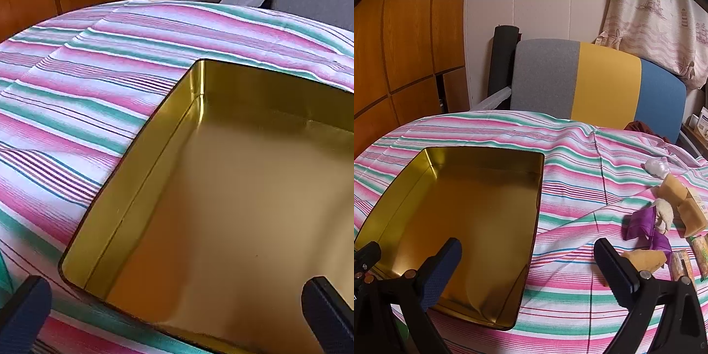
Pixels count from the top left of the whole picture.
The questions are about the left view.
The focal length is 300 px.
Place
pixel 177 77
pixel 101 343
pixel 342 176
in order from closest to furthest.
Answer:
pixel 101 343
pixel 342 176
pixel 177 77

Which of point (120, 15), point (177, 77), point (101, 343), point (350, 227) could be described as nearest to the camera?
point (101, 343)

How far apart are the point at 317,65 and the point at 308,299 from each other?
0.400m

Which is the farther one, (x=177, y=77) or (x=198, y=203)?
(x=177, y=77)

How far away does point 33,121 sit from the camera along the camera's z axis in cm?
34.3

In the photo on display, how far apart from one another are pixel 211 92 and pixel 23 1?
59.3 cm

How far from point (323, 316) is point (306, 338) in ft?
0.432

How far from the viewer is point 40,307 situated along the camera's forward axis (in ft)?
0.303

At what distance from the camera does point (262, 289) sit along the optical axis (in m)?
0.212

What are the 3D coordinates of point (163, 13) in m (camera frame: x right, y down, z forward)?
(-0.025, -0.310, 0.510)

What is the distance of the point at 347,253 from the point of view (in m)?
0.222

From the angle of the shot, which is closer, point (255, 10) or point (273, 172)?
point (273, 172)

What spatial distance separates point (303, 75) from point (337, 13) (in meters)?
0.643

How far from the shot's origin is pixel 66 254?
176 mm

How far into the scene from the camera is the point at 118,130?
12.77 inches

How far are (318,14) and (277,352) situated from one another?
986mm

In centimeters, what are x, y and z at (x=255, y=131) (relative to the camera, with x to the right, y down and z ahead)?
(8.5, -5.0, 31.7)

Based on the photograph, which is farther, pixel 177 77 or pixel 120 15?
pixel 120 15

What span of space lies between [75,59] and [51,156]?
0.226 meters

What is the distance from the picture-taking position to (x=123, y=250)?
23.6 cm

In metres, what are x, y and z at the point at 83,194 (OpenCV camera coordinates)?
(-0.087, 0.016, 0.271)

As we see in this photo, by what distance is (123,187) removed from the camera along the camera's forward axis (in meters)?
0.237

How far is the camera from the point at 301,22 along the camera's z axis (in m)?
0.440
